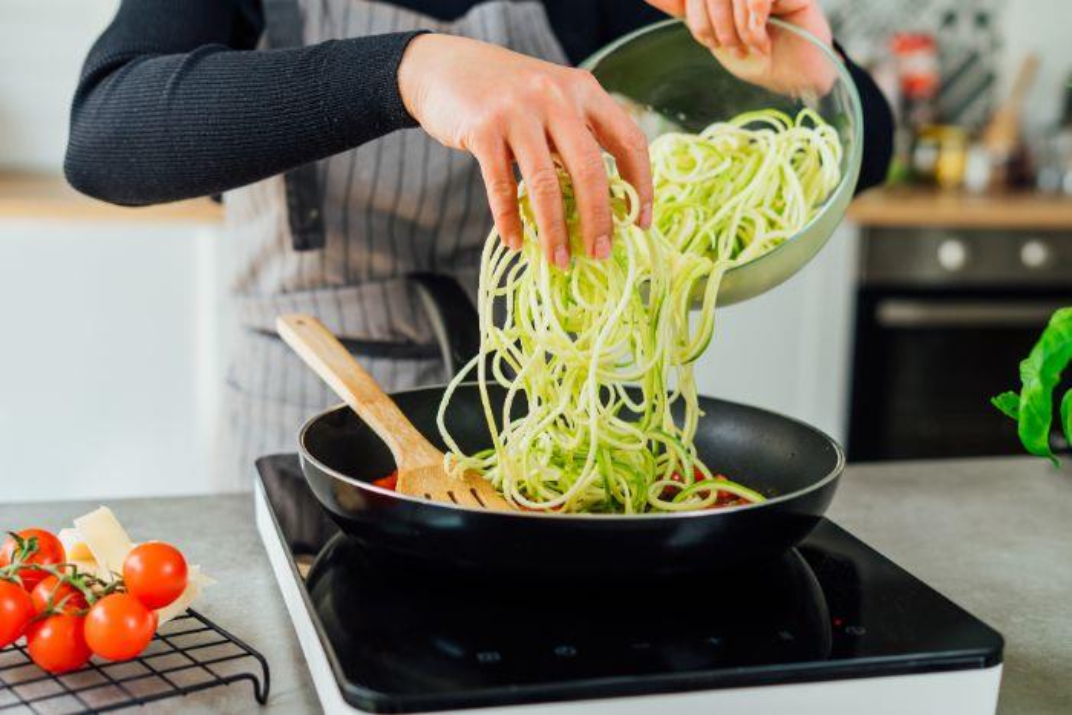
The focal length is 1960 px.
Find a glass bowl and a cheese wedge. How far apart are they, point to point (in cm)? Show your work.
Glass bowl: pixel (720, 95), depth ≈ 123.6 cm
Cheese wedge: pixel (111, 555), depth ≈ 96.9 cm
Gap across the image ≈ 42.0 cm
Depth gap = 123.6 - 96.9 = 26.7 cm
Straight-line distance = √(gap across the image² + depth gap²) = √(42.0² + 26.7²) = 49.8 cm
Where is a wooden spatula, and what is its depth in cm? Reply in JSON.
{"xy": [383, 417], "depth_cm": 105.1}
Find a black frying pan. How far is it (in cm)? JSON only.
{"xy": [575, 536], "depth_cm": 89.5}
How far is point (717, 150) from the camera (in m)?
1.176
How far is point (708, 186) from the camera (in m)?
1.162
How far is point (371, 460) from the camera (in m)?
1.089
